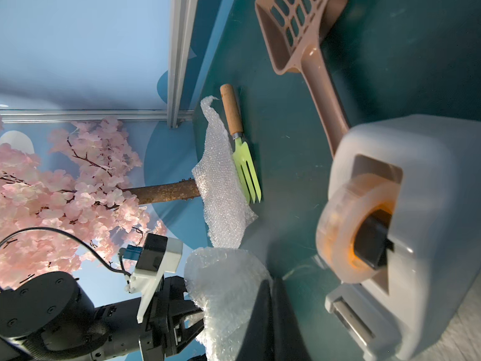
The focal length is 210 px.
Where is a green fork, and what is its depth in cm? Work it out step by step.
Position in the image: (242, 159)
Endpoints: (222, 85), (254, 202)
Size in pixels = √((254 − 222)² + (202 − 85)²) = 121 px
Actual size ≈ 18.8 cm
Depth = focal length × actual size ÷ size in pixels = 210 × 18.8 ÷ 121 = 32.6 cm
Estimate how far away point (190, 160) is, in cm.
92.2
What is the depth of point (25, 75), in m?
0.518
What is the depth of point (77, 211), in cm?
55.6
